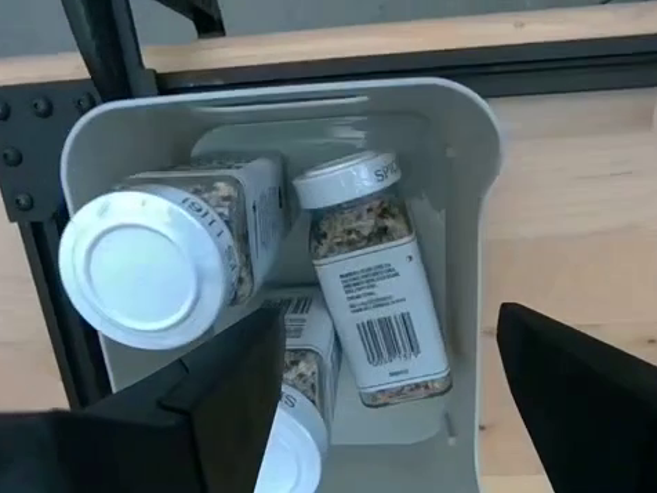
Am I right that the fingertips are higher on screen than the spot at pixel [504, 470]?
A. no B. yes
B

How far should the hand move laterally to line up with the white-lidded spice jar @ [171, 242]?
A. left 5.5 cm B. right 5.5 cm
A

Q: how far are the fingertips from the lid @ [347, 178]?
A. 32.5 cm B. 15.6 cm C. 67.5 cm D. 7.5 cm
D

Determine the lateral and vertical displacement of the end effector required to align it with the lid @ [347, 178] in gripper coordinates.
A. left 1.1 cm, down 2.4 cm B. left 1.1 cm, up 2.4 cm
B

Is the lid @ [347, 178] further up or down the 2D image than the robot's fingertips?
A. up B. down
A

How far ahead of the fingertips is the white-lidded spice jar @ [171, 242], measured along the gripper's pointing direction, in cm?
0.9 cm

